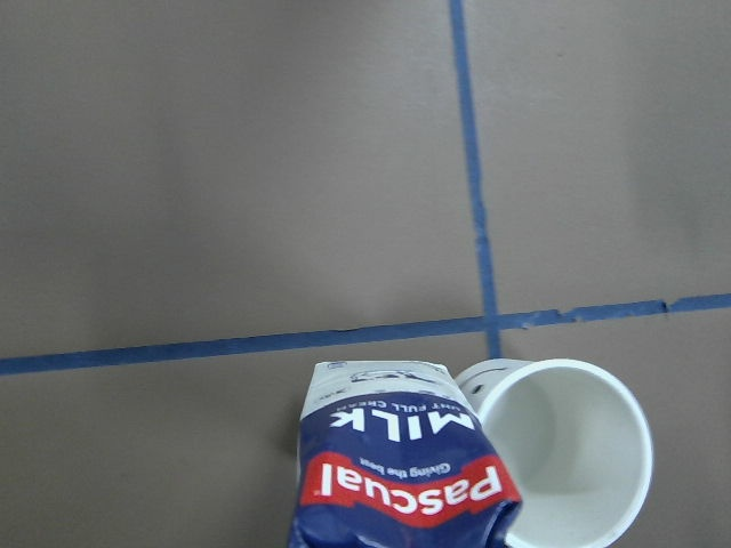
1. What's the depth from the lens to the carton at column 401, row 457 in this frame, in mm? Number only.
169
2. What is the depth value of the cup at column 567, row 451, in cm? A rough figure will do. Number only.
30
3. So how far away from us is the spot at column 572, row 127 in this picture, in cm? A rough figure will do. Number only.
36
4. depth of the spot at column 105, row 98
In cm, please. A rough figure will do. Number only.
32
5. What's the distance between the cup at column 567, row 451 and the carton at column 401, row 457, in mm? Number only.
168
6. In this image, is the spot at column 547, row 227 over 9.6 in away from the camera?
Yes
